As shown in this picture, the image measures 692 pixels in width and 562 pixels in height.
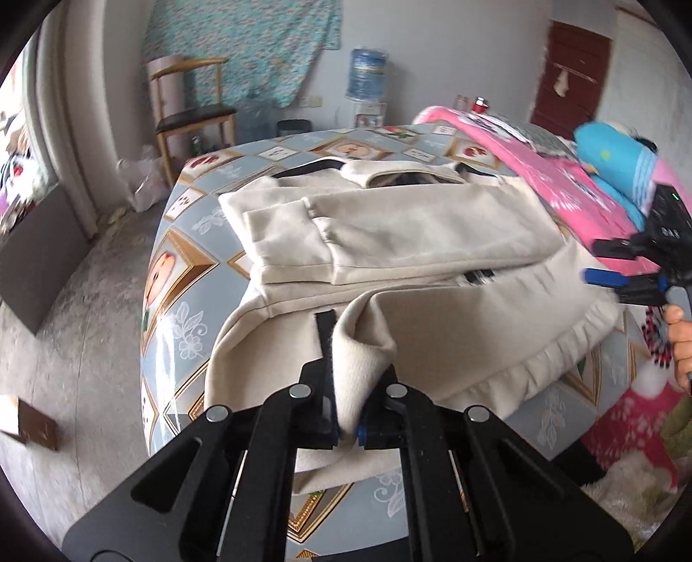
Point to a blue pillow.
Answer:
[614,160]

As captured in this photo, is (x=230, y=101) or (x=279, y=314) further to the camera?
(x=230, y=101)

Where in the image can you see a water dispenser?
(368, 78)

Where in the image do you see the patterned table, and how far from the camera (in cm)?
(182, 277), 23.1 cm

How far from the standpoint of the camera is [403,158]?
1.597 ft

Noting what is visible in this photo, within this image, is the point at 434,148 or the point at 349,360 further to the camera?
the point at 434,148

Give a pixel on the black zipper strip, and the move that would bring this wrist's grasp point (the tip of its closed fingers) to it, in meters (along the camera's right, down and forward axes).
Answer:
(311,168), offset (-0.054, -0.194, 0.242)

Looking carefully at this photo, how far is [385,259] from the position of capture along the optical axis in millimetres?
238

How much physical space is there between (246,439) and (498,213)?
378 mm

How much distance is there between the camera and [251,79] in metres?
1.360

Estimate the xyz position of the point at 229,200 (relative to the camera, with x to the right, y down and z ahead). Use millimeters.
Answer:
(-146, -92, 293)

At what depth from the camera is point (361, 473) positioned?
125mm

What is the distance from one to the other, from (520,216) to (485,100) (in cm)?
103.0

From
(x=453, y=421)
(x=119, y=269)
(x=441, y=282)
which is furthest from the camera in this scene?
(x=119, y=269)

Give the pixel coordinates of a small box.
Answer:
(37, 426)

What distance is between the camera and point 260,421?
0.206 ft

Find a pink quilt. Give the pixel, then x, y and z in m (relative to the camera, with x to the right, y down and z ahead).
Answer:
(541,173), at (0.480, -0.253, 0.496)

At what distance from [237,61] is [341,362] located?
1.986 metres

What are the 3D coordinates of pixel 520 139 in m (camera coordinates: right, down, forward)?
(0.603, -0.475, 0.694)

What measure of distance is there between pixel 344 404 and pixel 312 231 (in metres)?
0.199

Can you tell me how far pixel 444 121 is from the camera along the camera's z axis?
0.664 metres

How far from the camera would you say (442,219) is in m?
0.313

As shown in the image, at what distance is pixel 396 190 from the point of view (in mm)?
331
